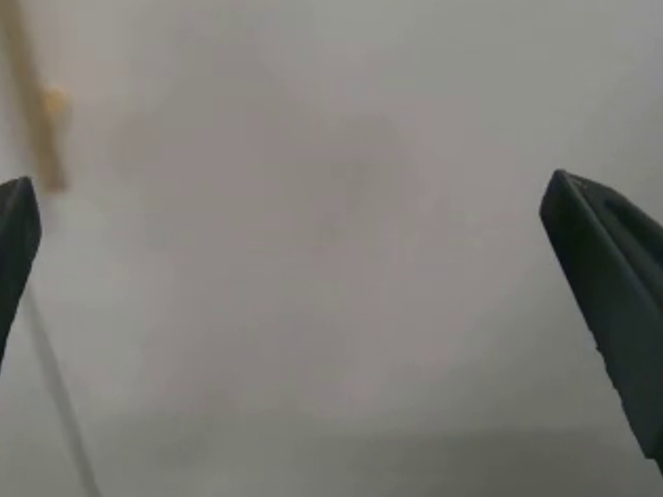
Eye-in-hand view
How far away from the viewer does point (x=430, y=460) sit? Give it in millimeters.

That's 478 mm.

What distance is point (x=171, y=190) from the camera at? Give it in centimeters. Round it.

It's roughly 28 cm from the lens.

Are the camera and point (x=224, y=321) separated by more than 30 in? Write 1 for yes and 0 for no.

0

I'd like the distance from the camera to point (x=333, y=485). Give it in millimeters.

It's about 496 mm away.

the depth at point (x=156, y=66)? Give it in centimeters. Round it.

The depth is 24 cm.

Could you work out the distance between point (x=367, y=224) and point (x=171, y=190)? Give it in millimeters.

I'd say 89 mm.

